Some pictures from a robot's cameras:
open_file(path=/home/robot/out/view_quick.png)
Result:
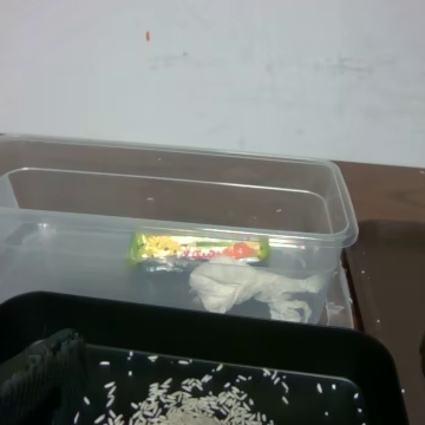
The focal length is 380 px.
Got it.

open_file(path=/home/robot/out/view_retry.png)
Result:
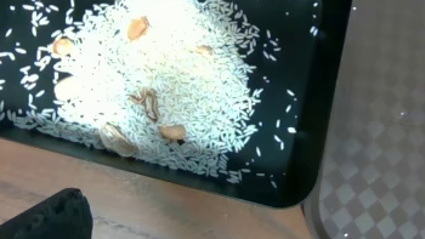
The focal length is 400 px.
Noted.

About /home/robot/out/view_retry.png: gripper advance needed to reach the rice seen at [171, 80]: 18.1 cm.
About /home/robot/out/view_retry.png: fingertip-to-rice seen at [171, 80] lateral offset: Left 6.3 cm.
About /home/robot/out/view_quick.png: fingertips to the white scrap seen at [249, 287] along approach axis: 17.9 cm.
